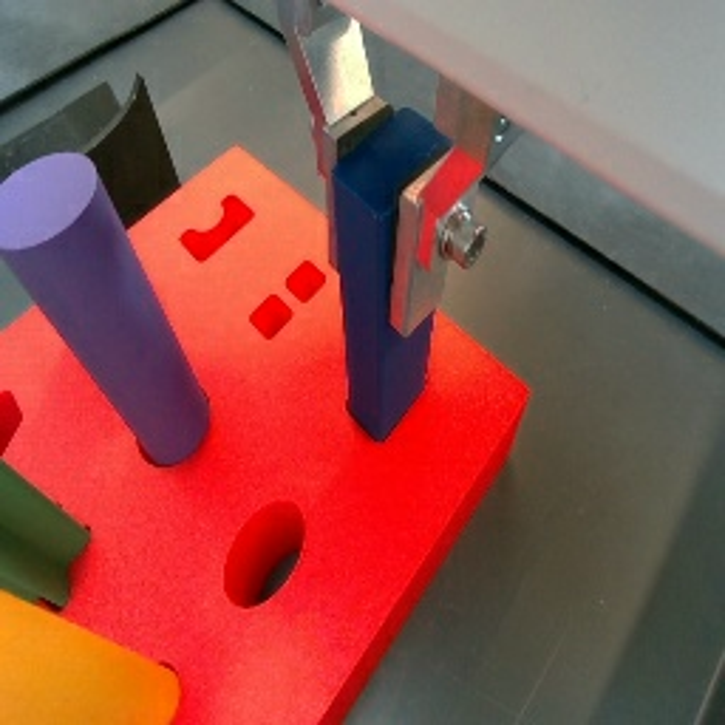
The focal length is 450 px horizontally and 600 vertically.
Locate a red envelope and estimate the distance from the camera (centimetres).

No red envelope in view, so I can't say.

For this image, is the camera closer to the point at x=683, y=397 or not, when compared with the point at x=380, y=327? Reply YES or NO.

NO

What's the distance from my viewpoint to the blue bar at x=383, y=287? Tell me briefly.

Depth: 13.5 centimeters.

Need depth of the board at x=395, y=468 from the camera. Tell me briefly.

It's about 19.0 centimeters away.

